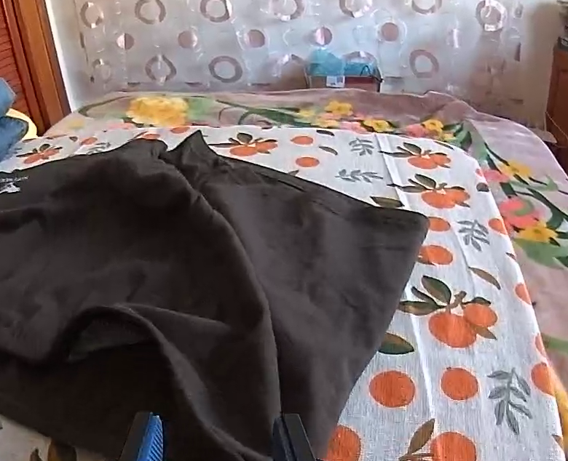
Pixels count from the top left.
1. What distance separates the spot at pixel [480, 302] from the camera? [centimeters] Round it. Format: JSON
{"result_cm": 25}
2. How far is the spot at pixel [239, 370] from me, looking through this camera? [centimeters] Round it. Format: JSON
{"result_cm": 19}
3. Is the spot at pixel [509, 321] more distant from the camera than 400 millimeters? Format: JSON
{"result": false}
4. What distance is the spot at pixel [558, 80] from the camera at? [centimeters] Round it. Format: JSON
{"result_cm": 168}
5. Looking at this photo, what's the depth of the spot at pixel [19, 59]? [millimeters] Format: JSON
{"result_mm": 1162}
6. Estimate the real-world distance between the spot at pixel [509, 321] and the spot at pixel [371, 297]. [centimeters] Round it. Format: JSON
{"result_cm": 8}
